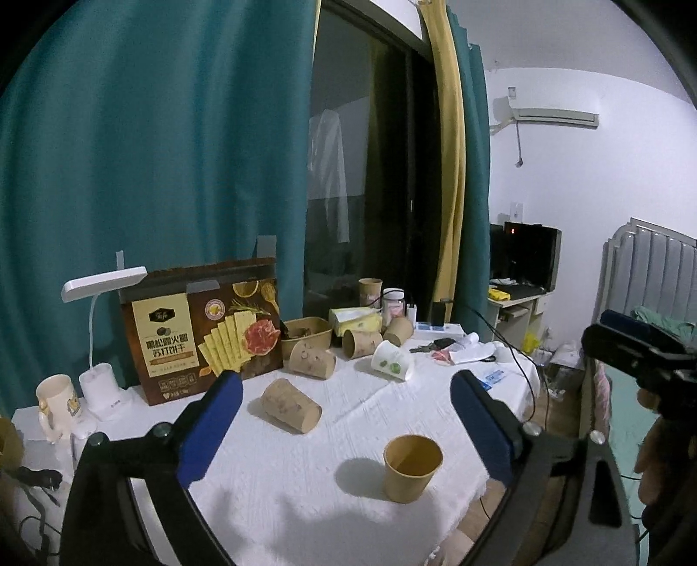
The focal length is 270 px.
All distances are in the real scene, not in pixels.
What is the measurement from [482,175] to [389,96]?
68.8cm

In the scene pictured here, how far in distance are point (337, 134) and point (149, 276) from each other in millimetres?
1448

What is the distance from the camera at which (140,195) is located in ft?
1.31

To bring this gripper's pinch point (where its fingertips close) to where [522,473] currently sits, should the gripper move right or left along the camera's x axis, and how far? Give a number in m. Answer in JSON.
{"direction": "right", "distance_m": 0.048}

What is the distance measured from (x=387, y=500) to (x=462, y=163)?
124.0cm

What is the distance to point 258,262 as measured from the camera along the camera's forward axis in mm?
525

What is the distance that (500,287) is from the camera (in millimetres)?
1392

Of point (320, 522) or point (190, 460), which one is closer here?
point (190, 460)

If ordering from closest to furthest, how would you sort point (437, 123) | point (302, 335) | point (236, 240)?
point (236, 240) < point (302, 335) < point (437, 123)

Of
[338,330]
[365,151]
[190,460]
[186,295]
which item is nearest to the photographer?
[190,460]

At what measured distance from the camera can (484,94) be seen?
3.964 feet

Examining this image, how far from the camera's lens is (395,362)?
0.55 metres

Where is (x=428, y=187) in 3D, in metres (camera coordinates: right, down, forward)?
(0.407, -0.538, 1.190)

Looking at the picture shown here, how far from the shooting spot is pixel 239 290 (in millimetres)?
502

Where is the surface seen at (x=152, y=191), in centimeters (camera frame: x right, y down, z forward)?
(-39.7, -21.7, 41.5)

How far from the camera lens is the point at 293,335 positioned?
0.74 meters

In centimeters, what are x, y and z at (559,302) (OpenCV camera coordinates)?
(169.7, 4.0, 161.7)

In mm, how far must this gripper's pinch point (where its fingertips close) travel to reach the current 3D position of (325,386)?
439

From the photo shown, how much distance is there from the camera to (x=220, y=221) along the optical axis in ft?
1.88

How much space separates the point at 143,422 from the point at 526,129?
9.091 feet

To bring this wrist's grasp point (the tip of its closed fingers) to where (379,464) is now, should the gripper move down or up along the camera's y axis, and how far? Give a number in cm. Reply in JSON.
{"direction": "down", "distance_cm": 21.1}

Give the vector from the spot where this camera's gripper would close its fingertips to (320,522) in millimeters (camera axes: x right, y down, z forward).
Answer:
(-29, 238, 108)

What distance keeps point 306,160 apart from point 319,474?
2.095 ft

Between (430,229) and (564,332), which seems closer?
(430,229)

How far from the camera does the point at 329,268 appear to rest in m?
1.58

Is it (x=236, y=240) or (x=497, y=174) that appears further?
(x=497, y=174)

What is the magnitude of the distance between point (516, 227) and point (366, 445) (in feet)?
6.29
